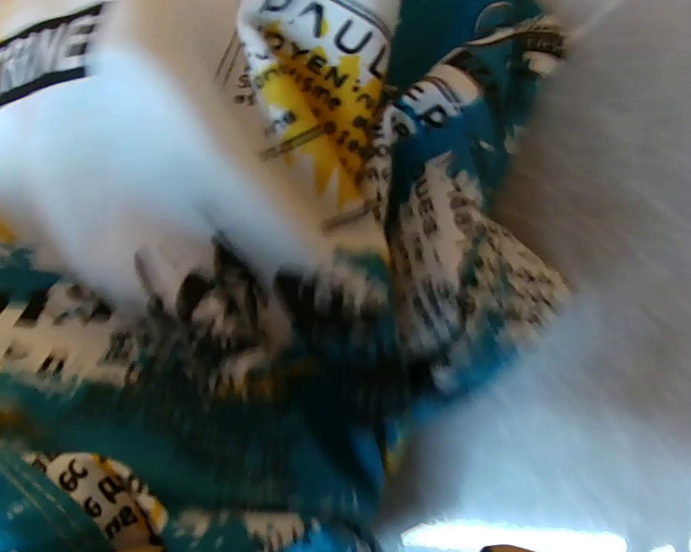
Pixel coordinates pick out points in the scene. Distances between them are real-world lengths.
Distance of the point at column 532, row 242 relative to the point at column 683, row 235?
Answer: approximately 39 millimeters
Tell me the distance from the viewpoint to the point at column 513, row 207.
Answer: approximately 121 millimeters
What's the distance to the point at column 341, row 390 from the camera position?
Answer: approximately 106 millimeters
